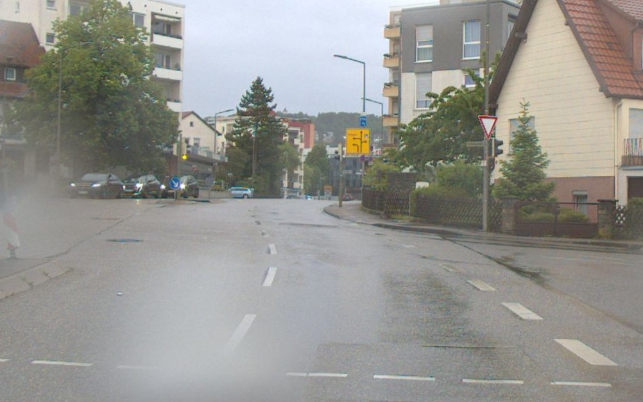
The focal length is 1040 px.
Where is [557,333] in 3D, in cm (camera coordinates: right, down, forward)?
(249, 134, 1076)

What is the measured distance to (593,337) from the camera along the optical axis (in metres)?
10.3

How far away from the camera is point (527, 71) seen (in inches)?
1490

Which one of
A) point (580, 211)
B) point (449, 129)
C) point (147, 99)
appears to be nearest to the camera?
point (580, 211)

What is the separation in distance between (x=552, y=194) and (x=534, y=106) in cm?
334

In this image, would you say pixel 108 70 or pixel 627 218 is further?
pixel 108 70

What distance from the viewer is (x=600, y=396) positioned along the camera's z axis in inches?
298

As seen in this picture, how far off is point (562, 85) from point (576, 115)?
135 cm

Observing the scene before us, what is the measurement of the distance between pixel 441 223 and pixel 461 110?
30.0ft

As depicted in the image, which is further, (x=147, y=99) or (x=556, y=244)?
(x=147, y=99)

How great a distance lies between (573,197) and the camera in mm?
35168

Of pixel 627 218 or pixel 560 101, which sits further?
pixel 560 101

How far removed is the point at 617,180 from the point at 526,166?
10.3 feet

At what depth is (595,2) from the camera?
117 feet

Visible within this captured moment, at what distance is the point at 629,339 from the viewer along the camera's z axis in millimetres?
10557

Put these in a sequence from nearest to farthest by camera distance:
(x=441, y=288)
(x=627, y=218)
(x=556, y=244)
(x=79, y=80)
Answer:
(x=441, y=288), (x=556, y=244), (x=627, y=218), (x=79, y=80)

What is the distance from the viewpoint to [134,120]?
74923 millimetres

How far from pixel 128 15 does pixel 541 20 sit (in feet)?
150

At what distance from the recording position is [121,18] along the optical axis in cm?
7704

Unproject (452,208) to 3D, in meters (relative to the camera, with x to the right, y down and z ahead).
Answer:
(4.35, 0.23, 34.48)

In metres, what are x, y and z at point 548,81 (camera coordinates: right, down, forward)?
(8.13, -4.10, 36.60)

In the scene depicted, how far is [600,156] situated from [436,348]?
25.6 metres

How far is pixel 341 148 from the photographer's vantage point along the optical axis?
171 feet
